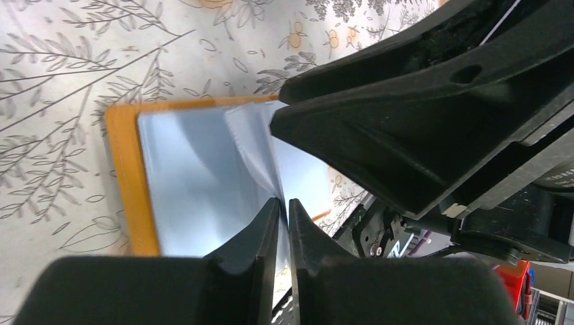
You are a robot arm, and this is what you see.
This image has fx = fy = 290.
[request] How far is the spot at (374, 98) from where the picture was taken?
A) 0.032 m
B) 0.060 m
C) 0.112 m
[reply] C
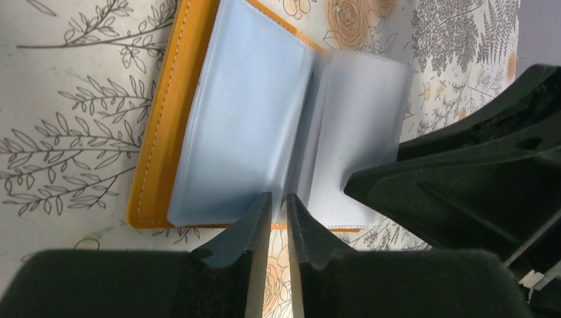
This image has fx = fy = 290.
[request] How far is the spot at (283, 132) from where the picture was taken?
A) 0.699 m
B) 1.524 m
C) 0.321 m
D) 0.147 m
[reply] D
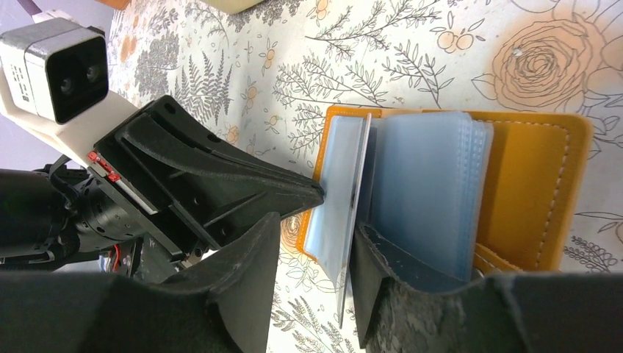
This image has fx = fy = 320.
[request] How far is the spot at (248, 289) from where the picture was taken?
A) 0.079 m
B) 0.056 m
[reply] A
